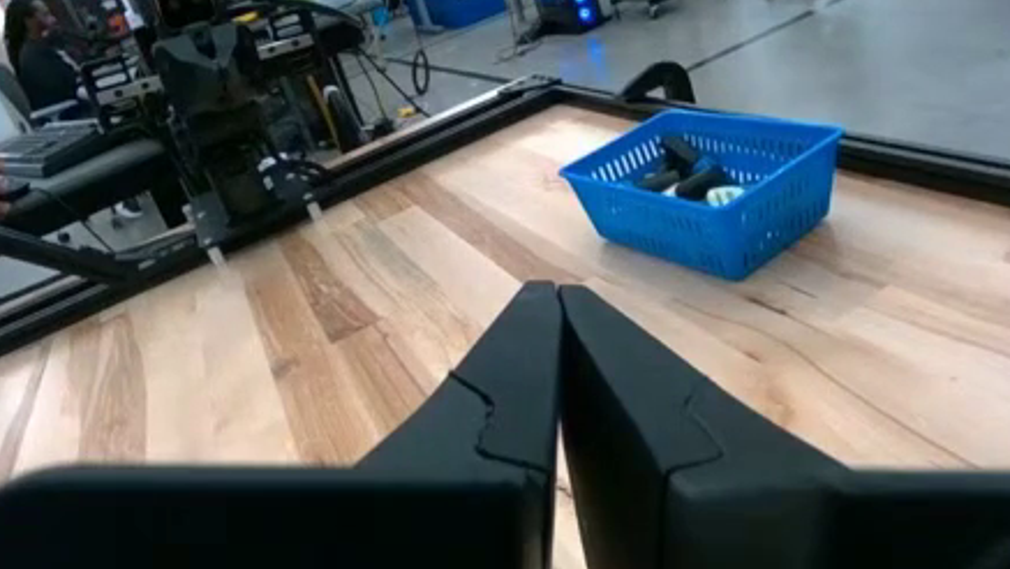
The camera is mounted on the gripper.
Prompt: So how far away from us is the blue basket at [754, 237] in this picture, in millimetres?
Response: 433 millimetres

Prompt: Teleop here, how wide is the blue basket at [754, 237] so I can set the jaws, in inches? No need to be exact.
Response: 7 inches

